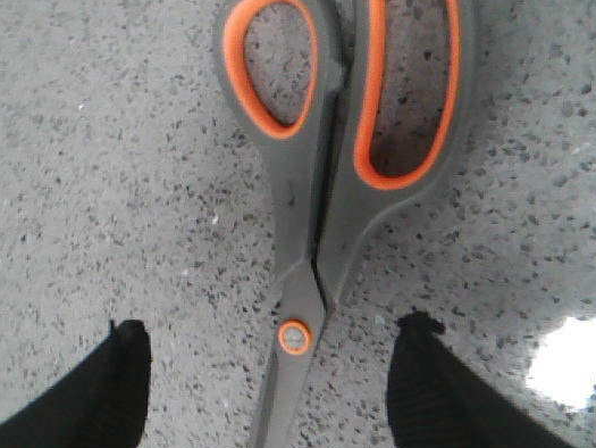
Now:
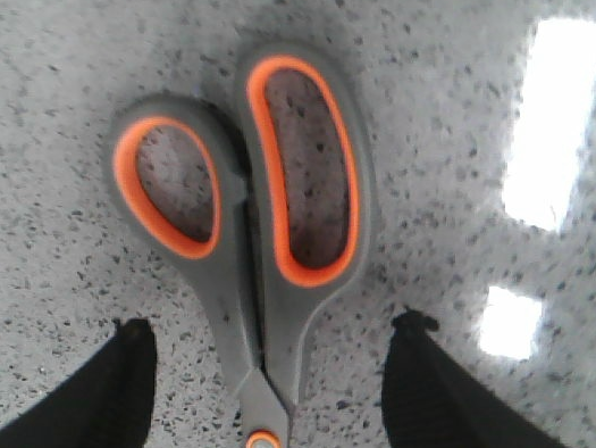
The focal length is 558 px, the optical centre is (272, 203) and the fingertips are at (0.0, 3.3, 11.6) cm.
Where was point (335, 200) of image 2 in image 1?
[427, 113]
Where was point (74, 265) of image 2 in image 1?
[165, 127]
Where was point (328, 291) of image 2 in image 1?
[396, 199]
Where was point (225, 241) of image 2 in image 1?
[309, 127]
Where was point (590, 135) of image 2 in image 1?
out of view
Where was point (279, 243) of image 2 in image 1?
[362, 134]
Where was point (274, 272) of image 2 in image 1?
[349, 164]
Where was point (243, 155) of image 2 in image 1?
[349, 47]
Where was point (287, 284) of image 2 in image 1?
[358, 181]
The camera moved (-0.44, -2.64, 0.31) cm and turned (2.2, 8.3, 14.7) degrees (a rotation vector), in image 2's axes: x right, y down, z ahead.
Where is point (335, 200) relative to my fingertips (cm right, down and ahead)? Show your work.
In image 1: (427, 113)
Lens distortion: small
Without the rotation = (427, 113) rotated by (-2.2, -8.3, -14.7) degrees = (319, 112)
Parallax in y = 112 - 200 = -88 px
Pixels from centre = 112 - 203 = -91 px
Depth = (focal length * move down - pixels from centre * move ahead) / parallax = (558 * (-2.64) - (-91) * 0.31) / (-88) = (-1473.12 - (-28.21)) / (-88) = -1444.91 / (-88) = 16.4 cm
Right of the camera = (x - centre x) * depth / focal length = (335 - 272) * 16.4 / 558 = 1.9 cm
Down from the camera = (y - centre y) * depth / focal length = (200 - 203) * 16.4 / 558 = -0.1 cm
Offset = (right, down, depth) - fingertips = (1.9, -0.1, 16.4) - (0.0, 3.3, 11.6) = (1.9, -3.4, 4.8) cm
Between the fingers? no
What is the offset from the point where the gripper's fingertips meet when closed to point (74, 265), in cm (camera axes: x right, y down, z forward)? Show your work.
In image 1: (165, 127)
Lens distortion: small
Without the rotation = (165, 127) rotated by (-2.2, -8.3, -14.7) degrees = (66, 187)
Parallax in y = 187 - 265 = -78 px
Pixels from centre = 187 - 203 = -16 px
Depth = (focal length * move down - pixels from centre * move ahead) / parallax = (558 * (-2.64) - (-16) * 0.31) / (-78) = (-1473.12 - (-4.96)) / (-78) = -1468.16 / (-78) = 18.8 cm
Right of the camera = (x - centre x) * depth / focal length = (74 - 272) * 18.8 / 558 = -6.7 cm
Down from the camera = (y - centre y) * depth / focal length = (265 - 203) * 18.8 / 558 = 2.1 cm
Offset = (right, down, depth) - fingertips = (-6.7, 2.1, 18.8) - (0.0, 3.3, 11.6) = (-6.7, -1.2, 7.2) cm
Between the fingers? no
